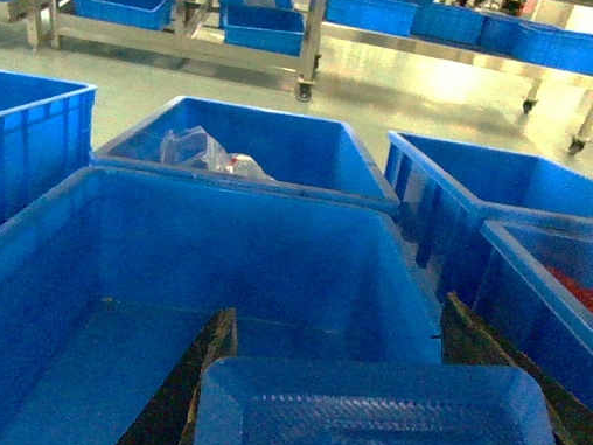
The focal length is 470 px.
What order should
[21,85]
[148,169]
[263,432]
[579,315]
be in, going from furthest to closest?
1. [21,85]
2. [148,169]
3. [579,315]
4. [263,432]

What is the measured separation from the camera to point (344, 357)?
1.665ft

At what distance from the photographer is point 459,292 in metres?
0.58

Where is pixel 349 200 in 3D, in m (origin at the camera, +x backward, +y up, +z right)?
(-0.517, 0.024, 0.058)

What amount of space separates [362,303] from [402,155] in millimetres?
432

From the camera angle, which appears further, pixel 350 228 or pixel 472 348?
pixel 350 228

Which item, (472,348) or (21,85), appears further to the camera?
(21,85)

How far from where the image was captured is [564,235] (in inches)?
21.18

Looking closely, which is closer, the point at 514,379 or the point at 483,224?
the point at 514,379

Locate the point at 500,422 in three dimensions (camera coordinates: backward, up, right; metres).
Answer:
(-0.065, -0.028, 0.028)

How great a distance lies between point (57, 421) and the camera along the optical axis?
385mm

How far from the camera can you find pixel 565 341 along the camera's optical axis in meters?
0.37

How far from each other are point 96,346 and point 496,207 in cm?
45.7

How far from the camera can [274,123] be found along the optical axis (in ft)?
3.08

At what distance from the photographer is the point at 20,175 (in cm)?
68.6

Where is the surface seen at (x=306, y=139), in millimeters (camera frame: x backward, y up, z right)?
(-950, 167, 20)

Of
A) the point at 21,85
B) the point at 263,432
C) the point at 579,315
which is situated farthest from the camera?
the point at 21,85

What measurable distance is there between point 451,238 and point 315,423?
1.925 ft

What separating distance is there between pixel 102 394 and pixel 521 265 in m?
0.40

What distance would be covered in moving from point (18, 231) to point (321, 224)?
28.3 cm

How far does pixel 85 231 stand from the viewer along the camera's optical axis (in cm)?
46.9

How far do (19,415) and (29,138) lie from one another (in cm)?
45.5

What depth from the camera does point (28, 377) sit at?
39.1cm
